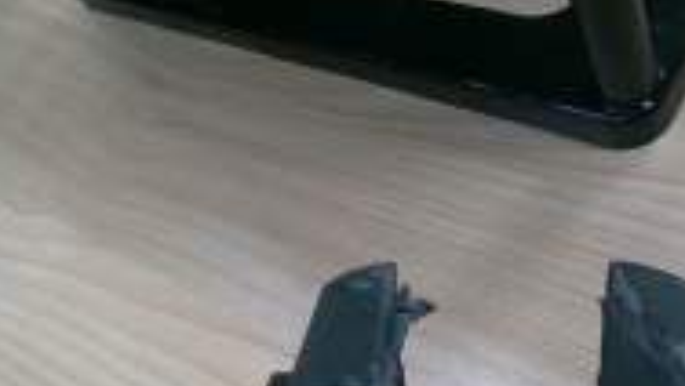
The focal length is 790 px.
| range to the surface at [27, 16] | 0.390 m. |
| range to the surface at [482, 333] | 0.202 m. |
| range to the surface at [132, 154] | 0.304 m. |
